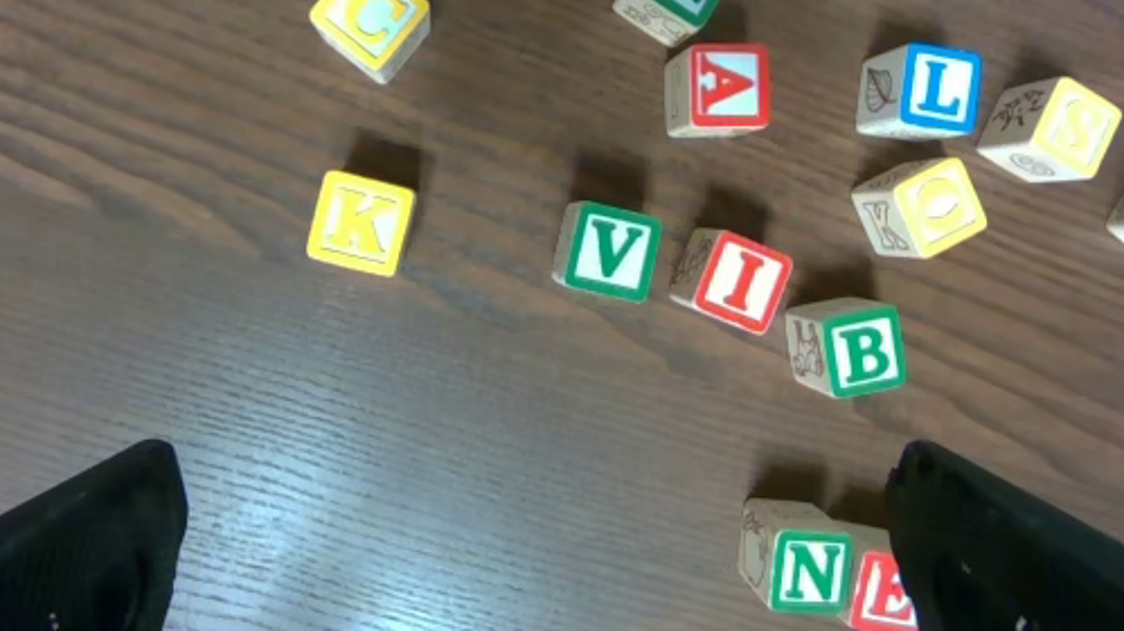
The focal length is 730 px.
If the picture were reflected across its vertical centre line, is the red-faced cube located at (717, 75) then to the right or left of the yellow-faced cube located at (372, 10)? left
To move the yellow-faced cube located at (372, 10) onto the spot of the red-faced cube located at (717, 75) by the shortest path, which way does it go in the image, right or left? right
